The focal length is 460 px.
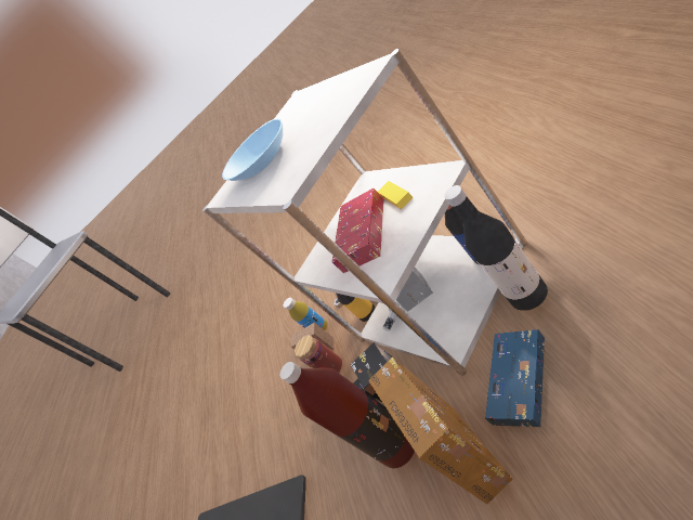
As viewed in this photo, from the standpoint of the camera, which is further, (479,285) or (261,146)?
(479,285)

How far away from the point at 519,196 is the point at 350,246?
478 millimetres

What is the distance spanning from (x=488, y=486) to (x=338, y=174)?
1.310 metres

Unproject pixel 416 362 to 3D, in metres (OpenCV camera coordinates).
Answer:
(0.148, 0.217, 0.986)

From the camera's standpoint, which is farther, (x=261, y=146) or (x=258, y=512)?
(x=258, y=512)

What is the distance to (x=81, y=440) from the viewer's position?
1.818 metres

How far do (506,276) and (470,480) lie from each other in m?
0.344

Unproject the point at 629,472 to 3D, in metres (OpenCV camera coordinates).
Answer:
(0.386, 0.290, 0.631)

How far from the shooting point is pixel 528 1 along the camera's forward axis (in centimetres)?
166.6

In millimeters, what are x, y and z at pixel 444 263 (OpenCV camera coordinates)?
(231, 9, 1091)

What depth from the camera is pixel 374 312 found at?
3.758 feet

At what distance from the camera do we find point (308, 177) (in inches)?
25.61

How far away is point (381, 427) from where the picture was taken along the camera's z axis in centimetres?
80.3

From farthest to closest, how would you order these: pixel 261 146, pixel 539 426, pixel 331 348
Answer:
pixel 331 348 → pixel 261 146 → pixel 539 426

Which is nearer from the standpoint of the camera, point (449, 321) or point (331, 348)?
point (449, 321)

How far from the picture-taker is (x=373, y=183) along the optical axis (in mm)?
1032

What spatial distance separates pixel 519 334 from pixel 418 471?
0.306 meters

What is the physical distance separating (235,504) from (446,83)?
148.4cm

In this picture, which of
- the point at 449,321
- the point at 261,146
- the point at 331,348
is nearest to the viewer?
the point at 261,146

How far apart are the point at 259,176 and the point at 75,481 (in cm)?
150.2

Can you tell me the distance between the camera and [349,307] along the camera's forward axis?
1.135m

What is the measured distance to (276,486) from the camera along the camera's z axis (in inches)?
39.63

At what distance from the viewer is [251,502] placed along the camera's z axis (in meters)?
1.026
